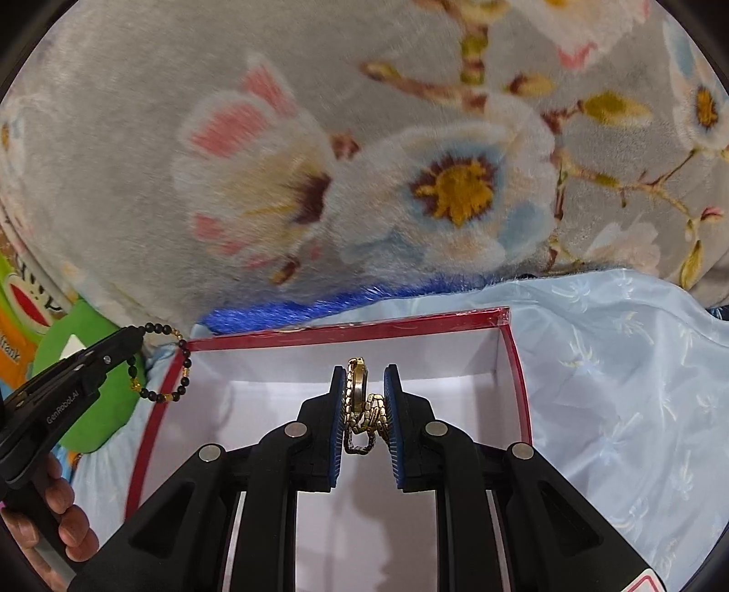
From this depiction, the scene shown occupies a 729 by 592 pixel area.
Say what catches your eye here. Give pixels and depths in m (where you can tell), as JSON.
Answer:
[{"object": "gold chain watch", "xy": [360, 401]}, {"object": "open red box", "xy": [351, 331], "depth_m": 0.209}, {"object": "pale blue sheet", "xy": [629, 387]}]

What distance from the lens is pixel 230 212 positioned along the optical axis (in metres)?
0.232

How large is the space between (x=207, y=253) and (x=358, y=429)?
0.268 m

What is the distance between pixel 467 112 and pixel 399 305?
0.601 ft

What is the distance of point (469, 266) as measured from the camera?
27.2 centimetres

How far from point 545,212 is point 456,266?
0.107 meters

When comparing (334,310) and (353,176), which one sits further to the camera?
(334,310)

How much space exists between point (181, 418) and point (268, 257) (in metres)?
0.209

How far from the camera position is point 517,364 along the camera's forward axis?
0.143 meters

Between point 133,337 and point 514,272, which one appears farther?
point 514,272

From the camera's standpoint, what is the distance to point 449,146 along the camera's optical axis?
174 millimetres

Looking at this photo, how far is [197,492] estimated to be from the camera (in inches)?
1.81

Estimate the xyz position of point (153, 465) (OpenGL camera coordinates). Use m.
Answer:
(-0.222, -0.166, -0.195)

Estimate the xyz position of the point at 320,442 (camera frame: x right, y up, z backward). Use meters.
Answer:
(-0.013, -0.039, -0.073)

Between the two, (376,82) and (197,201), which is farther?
(197,201)

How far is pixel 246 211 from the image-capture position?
231mm

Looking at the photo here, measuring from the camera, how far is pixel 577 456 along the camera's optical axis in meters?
0.156

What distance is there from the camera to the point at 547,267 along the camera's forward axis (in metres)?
0.269
